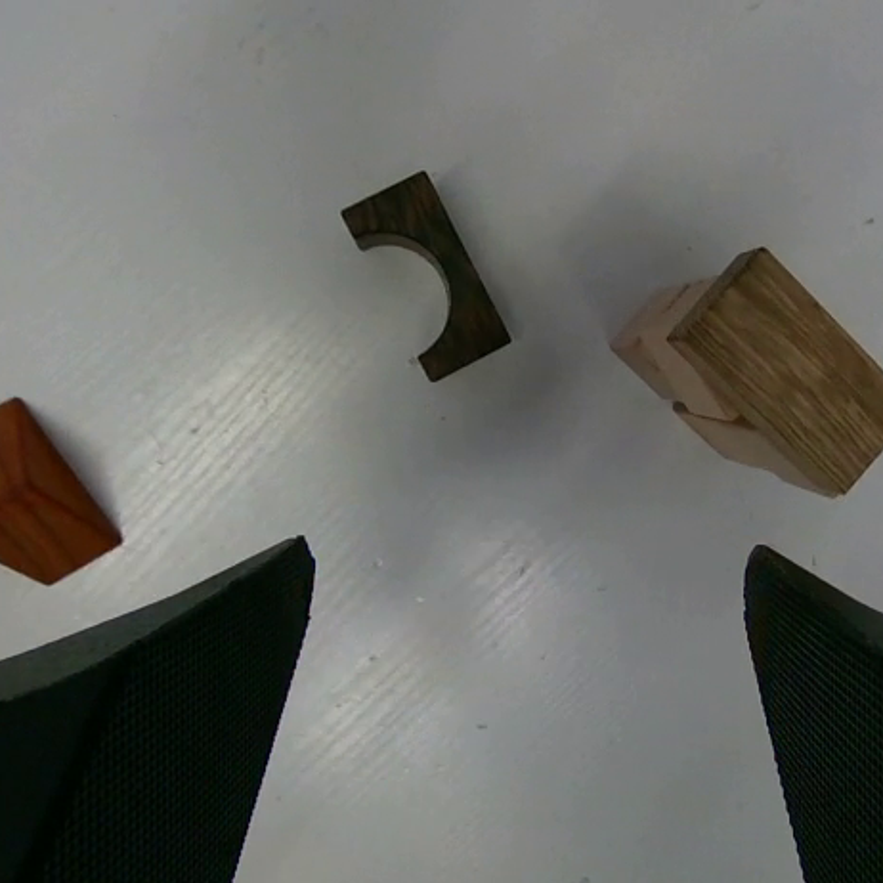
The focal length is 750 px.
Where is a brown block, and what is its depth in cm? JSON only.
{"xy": [757, 335], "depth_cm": 17.8}
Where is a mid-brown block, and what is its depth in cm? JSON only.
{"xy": [18, 507], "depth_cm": 22.6}
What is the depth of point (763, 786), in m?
0.316
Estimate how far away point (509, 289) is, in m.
0.268
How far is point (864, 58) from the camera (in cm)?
28.0
